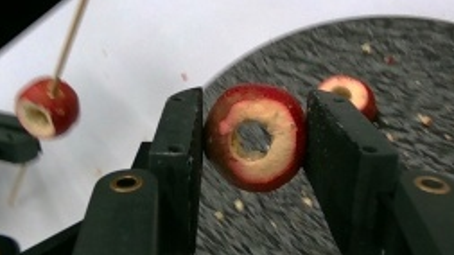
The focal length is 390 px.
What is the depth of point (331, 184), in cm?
8.5
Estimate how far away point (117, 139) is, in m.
0.28
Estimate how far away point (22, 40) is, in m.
0.46
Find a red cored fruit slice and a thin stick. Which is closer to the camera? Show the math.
Red cored fruit slice: pixel (255, 106), depth ≈ 9.8 cm
Thin stick: pixel (15, 191), depth ≈ 29.7 cm
Comparison: 9.8 < 29.7
Closer to the camera: red cored fruit slice
